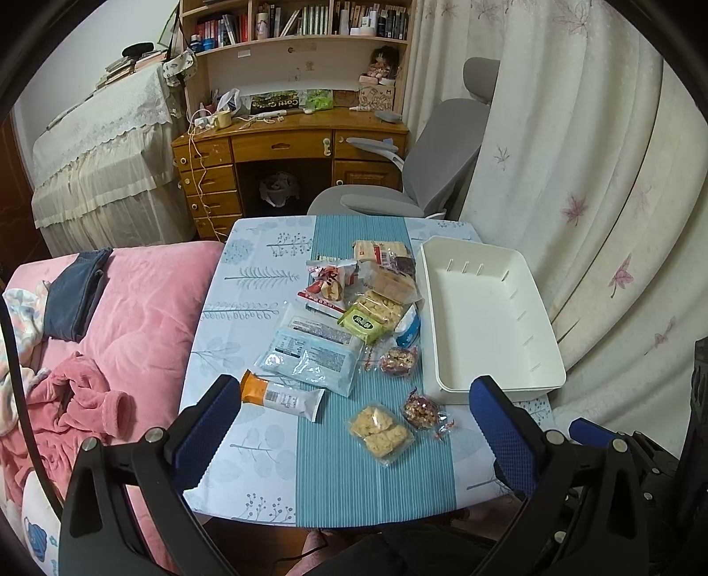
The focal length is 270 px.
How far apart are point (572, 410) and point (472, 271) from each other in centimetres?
38.5

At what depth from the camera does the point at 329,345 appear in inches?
18.41

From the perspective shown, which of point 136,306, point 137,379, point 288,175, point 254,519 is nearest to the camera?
point 254,519

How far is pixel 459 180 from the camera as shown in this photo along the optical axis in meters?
0.72

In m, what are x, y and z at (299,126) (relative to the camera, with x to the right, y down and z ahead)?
(-0.243, -0.792, 1.045)

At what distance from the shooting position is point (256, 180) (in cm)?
149.7

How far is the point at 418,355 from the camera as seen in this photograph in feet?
1.46

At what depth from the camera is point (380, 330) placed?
1.594ft

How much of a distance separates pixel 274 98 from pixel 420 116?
2.741 feet

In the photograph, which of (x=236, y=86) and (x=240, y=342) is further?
(x=236, y=86)

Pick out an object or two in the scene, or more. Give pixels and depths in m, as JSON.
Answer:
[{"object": "rice-crisp pack", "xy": [381, 432], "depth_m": 0.366}, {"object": "wooden desk", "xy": [287, 145], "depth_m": 1.111}, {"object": "small table", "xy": [248, 448], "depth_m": 0.348}, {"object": "orange-ended bar", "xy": [282, 397], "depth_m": 0.395}, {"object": "pink cover", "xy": [132, 327], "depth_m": 0.630}, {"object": "green packet", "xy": [361, 323], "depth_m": 0.489}]

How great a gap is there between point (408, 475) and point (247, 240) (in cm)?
64.5

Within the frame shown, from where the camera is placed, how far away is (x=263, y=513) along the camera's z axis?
28.3 centimetres

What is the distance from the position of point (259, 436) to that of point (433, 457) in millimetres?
269

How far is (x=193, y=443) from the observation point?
6.9cm

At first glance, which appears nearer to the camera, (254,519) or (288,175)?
(254,519)

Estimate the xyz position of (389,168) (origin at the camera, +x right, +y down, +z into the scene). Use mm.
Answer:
(184, -660, 1237)

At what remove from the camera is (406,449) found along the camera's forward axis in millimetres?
365
